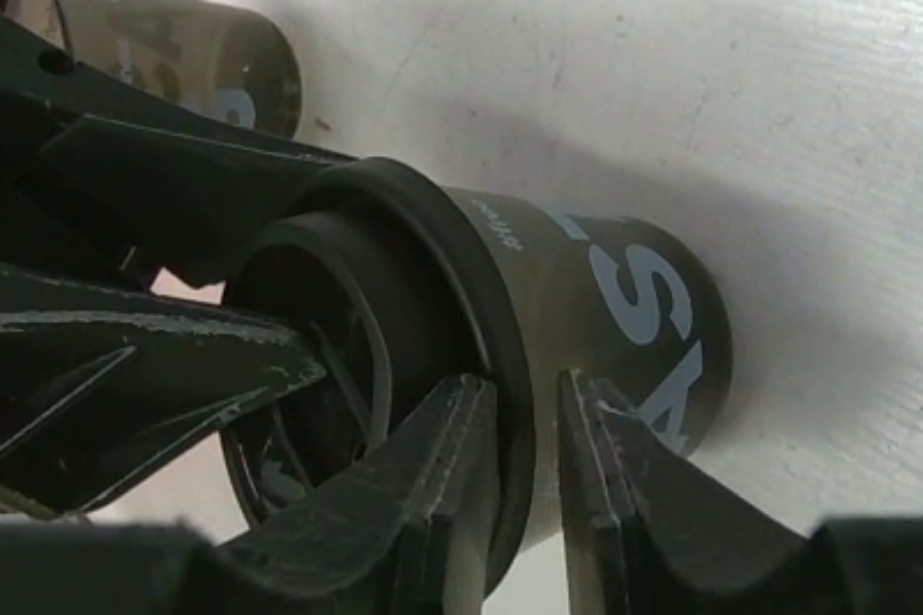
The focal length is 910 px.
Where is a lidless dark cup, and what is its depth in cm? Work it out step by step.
Pixel: (166, 51)
Edges: (1, 4), (299, 83)
Size in pixels = √((299 − 1)² + (83 − 4)²) = 308 px
Real size ≈ 10.8 cm
Distance from the camera = focal length × real size ÷ size in pixels = 910 × 10.8 ÷ 308 = 31.9 cm
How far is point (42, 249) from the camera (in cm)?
20.9
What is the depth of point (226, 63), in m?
0.325
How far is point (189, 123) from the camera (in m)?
0.195
